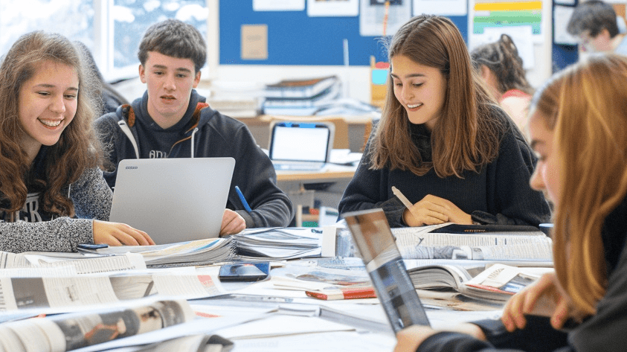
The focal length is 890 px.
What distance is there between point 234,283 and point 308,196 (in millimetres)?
2643

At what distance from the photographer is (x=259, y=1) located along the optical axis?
5695 mm

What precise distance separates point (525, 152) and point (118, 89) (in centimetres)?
326

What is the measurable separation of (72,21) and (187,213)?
458cm

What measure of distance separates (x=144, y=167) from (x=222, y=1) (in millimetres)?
4065

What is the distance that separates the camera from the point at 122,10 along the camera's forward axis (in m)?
6.09

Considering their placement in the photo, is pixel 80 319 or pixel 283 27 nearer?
pixel 80 319

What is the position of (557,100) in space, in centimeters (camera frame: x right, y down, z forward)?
(26, -8, 98)

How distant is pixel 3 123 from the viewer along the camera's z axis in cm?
196

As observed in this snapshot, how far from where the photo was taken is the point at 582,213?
3.04 feet

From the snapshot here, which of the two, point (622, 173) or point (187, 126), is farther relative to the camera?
point (187, 126)

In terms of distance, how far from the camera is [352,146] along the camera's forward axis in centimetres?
499

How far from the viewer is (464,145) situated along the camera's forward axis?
2.26 metres

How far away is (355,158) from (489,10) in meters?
1.90

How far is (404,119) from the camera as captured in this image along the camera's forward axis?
7.67ft

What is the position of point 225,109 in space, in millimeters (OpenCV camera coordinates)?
(-518, -389, 5245)

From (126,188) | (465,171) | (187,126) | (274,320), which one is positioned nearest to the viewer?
(274,320)

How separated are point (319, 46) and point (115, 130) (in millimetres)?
3170

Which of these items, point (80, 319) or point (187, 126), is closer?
point (80, 319)

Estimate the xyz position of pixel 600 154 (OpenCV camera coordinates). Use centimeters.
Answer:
(29, -2, 92)

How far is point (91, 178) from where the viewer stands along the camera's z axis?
2.15 metres

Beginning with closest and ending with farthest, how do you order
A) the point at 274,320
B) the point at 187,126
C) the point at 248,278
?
the point at 274,320 → the point at 248,278 → the point at 187,126

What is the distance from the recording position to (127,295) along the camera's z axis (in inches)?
53.7
